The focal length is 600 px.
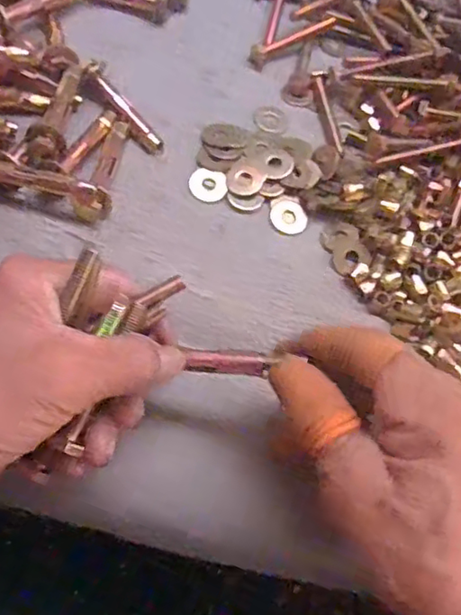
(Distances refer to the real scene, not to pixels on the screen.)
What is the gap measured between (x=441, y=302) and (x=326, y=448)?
0.129 meters

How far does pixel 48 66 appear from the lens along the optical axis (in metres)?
0.332

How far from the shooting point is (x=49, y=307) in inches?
8.62

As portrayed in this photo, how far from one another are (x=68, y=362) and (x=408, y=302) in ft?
0.600

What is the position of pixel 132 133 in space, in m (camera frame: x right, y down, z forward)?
(-0.055, -0.098, 0.337)

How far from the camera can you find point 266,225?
333 mm

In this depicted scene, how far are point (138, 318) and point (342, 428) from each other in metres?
0.091

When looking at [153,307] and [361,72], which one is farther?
[361,72]

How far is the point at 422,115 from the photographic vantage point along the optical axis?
1.216 ft

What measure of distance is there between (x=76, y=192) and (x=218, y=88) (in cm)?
12.3

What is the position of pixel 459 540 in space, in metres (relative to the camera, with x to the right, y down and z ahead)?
(0.080, 0.082, 0.210)

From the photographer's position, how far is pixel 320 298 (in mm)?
319

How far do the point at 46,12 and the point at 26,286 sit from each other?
8.78 inches

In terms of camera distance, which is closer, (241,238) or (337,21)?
(241,238)

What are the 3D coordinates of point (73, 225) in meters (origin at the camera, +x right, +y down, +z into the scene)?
(-0.080, -0.042, 0.307)

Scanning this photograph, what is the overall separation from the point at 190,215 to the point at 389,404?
16.1cm

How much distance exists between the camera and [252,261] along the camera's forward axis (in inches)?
12.58

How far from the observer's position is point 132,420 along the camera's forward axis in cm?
24.4

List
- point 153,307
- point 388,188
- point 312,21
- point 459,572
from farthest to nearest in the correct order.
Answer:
point 312,21 → point 388,188 → point 153,307 → point 459,572

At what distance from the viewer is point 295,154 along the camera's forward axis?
351 mm

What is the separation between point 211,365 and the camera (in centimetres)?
25.0

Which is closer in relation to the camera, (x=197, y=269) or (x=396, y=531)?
(x=396, y=531)

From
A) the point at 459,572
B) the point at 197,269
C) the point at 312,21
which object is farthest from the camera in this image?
the point at 312,21
